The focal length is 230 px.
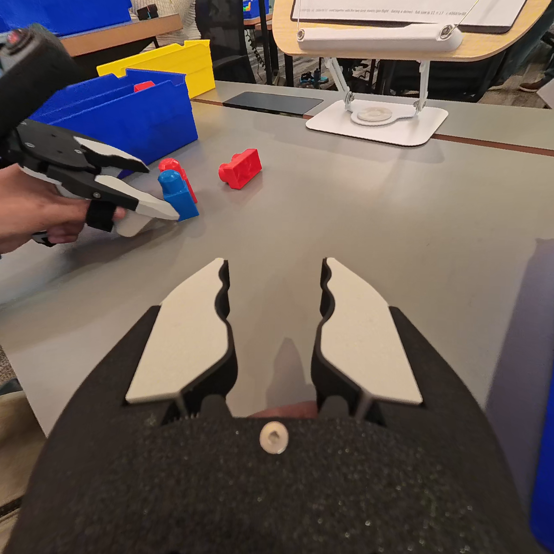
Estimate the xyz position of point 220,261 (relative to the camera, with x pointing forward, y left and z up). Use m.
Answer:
(0.119, 0.029, 0.008)

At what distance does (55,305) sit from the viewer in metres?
0.248

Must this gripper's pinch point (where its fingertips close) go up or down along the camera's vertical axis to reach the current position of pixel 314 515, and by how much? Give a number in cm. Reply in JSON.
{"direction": "down", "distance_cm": 5.0}

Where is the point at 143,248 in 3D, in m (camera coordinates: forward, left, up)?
(0.291, 0.167, 0.036)

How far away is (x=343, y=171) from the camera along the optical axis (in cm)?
35.0

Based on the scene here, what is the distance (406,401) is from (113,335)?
24.5cm

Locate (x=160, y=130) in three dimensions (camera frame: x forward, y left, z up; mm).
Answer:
(419, 210, 263)

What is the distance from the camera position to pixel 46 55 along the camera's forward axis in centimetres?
17.0

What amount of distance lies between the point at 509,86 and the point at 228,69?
2.935 meters

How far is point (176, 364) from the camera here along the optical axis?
0.225ft

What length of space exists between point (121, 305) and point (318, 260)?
0.687ft

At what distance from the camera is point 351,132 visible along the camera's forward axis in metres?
0.419

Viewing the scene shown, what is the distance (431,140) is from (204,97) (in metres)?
0.616

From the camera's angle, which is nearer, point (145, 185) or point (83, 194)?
point (83, 194)

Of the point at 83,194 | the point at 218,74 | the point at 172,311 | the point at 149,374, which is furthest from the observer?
the point at 218,74

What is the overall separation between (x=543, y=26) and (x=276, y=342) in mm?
2124

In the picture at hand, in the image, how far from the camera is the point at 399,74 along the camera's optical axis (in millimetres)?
1277

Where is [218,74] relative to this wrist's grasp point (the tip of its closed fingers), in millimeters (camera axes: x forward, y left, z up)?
(1025, 292, 1010)

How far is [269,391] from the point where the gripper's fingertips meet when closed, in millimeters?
100

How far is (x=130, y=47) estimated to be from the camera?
26.34 inches

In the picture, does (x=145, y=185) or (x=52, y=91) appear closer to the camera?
(x=52, y=91)

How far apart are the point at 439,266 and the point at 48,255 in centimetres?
46.2

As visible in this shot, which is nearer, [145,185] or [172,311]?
[172,311]

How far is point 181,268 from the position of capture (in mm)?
262

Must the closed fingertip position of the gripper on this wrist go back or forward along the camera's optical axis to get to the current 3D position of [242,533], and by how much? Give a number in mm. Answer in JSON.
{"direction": "back", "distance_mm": 106}

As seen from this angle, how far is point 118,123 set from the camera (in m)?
0.363

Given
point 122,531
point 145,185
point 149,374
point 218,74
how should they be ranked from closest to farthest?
point 122,531, point 149,374, point 145,185, point 218,74
